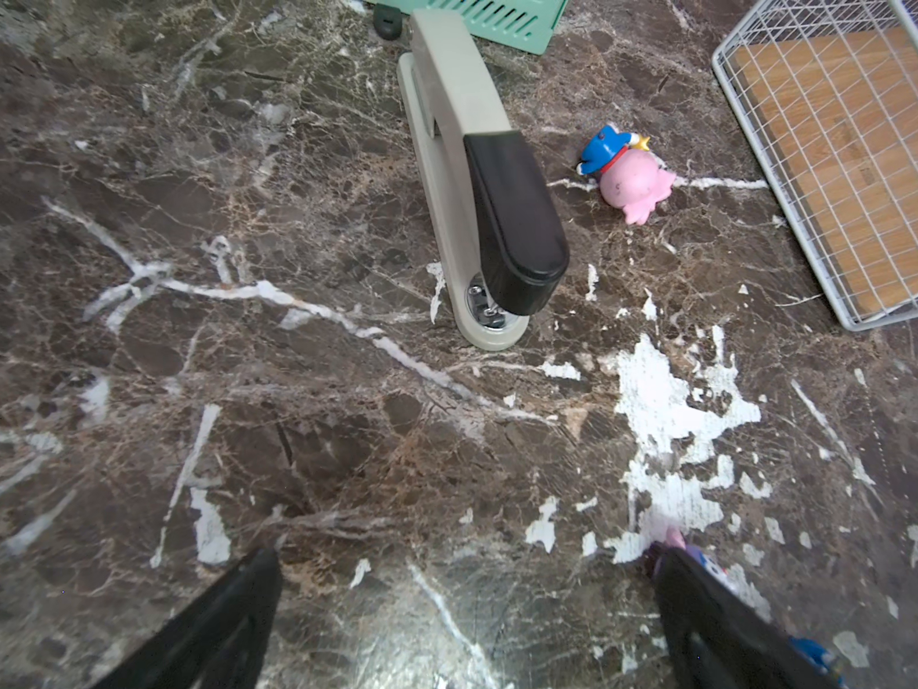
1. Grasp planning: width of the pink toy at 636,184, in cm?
3.4 centimeters.
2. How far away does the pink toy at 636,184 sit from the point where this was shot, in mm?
205 millimeters.
